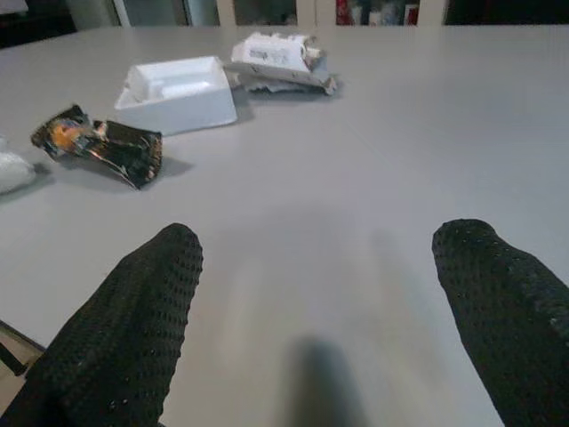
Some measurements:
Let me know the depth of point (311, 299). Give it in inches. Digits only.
6.2
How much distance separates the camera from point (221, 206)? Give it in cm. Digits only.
21.9
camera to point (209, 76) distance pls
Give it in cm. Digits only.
42.3
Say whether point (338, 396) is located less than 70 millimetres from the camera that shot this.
no
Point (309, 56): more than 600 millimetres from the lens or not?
no
